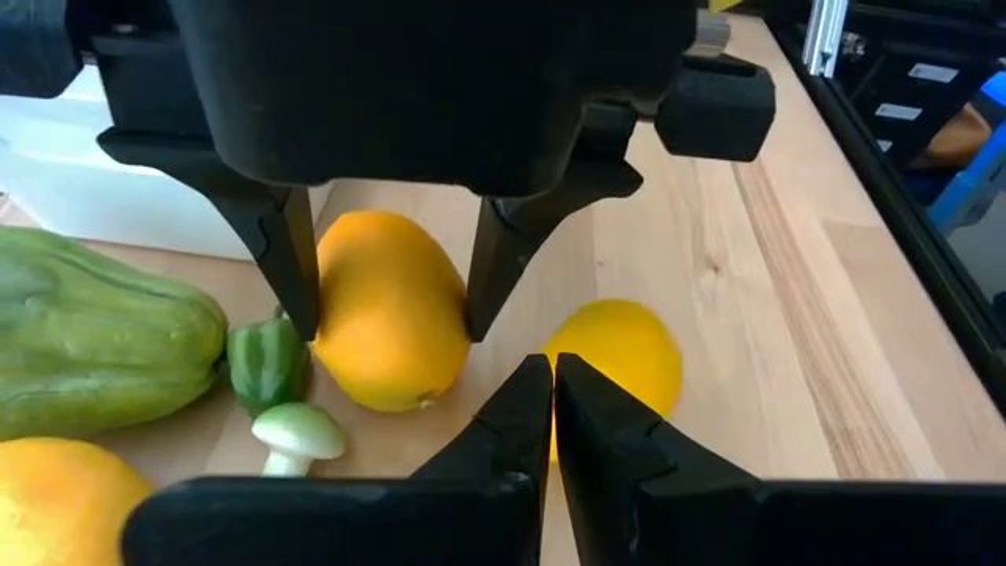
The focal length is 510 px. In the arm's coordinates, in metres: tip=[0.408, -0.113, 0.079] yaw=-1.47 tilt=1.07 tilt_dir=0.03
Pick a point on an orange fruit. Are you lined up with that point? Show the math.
Orange fruit: pixel (71, 488)
Going straight down, the gripper lands at: (554, 377)
Offset right in the picture ≈ -0.113 m
Offset up in the picture ≈ -0.012 m
Picture right, in the arm's axes = (cos(yaw), sin(yaw)) = (cos(-1.47), sin(-1.47)) = (0.101, -0.995)
Picture up, in the arm's axes = (-sin(yaw), cos(yaw)) = (0.995, 0.101)
Move = offset right × picture right + offset up × picture up = -0.113 × (0.101, -0.995) + (-0.012) × (0.995, 0.101) = (-0.023, 0.111) m
New position = tip + move = (0.408, -0.113) + (-0.023, 0.111) = (0.385, -0.002) m
Length of the move = √((-0.023)² + 0.111²) = 0.113 m
Lined up (within 0.02 m)? 0.113 ≥ 0.02, so no
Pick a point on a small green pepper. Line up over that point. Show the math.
Small green pepper: pixel (268, 348)
Going straight down, the gripper lands at: (554, 377)
Offset right in the picture ≈ -0.086 m
Offset up in the picture ≈ 0.044 m
Picture right, in the arm's axes = (cos(yaw), sin(yaw)) = (cos(-1.47), sin(-1.47)) = (0.101, -0.995)
Picture up, in the arm's axes = (-sin(yaw), cos(yaw)) = (0.995, 0.101)
Move = offset right × picture right + offset up × picture up = -0.086 × (0.101, -0.995) + 0.044 × (0.995, 0.101) = (0.035, 0.090) m
New position = tip + move = (0.408, -0.113) + (0.035, 0.090) = (0.443, -0.023) m
Length of the move = √(0.035² + 0.090²) = 0.097 m
Lined up to begin with (within 0.02 m)? 0.097 ≥ 0.02, so no
